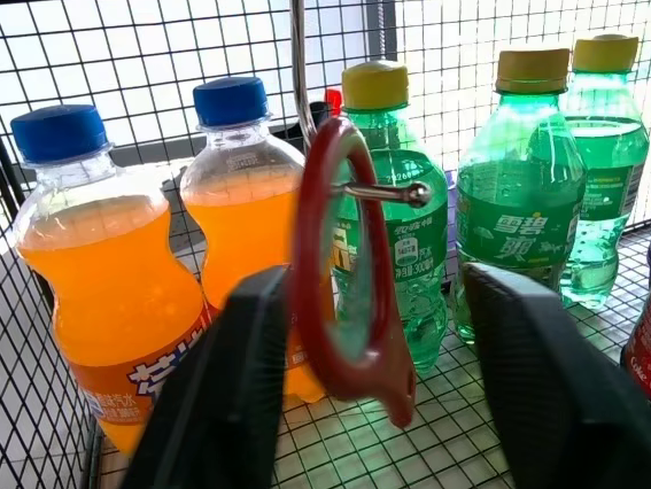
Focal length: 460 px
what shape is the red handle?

elongated oval loop

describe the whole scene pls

Orange drinks with blue caps stand on the left and green bottles with yellow caps are to the right, all on a wire mesh shelf, with part of a dark bottle with a red label at the right edge. A red loop-shaped handle hangs from a metal hook in the foreground, slightly blurred. Two dark gripper fingers reach in from the bottom on either side of it.

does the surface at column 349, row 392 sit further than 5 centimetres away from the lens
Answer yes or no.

yes

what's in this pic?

Several plastic soda bottles in a black wire mesh enclosure, with a red-handled object hanging on a metal hook in front of them.

